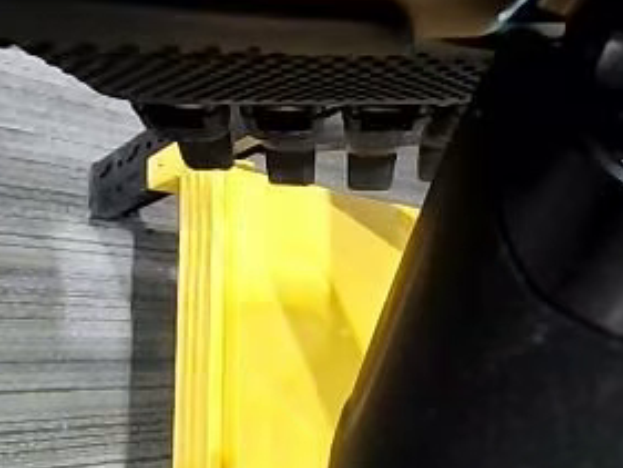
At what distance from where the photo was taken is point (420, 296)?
70 mm

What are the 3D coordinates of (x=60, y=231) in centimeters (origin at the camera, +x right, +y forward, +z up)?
(-20.0, 54.7, 0.2)

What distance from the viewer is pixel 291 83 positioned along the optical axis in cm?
8.4

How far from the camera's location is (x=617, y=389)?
6.1cm

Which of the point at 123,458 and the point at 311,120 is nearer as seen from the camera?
the point at 311,120

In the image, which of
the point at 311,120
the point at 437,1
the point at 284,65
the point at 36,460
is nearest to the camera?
the point at 437,1

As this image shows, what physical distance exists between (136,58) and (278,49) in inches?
0.69

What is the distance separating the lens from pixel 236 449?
401 mm

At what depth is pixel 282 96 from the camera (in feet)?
0.294

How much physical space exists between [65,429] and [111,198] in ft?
0.591

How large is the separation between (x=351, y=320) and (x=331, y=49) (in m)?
0.406

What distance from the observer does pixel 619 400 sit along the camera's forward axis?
2.41 inches

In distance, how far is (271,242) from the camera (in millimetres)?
434

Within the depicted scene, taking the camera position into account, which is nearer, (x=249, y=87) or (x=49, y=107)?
(x=249, y=87)

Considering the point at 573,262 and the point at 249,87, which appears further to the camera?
the point at 249,87

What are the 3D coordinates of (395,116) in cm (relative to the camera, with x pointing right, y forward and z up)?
(1.4, 11.3, 2.0)

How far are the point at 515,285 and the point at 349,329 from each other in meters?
0.407

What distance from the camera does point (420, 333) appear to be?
0.069m

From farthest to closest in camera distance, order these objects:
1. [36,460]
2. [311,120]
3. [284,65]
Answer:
[36,460] > [311,120] > [284,65]

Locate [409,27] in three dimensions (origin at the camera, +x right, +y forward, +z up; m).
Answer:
(0.009, 0.062, 0.019)

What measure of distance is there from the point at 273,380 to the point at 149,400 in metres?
0.189

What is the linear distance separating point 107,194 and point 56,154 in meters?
0.056

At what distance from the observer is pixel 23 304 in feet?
1.716
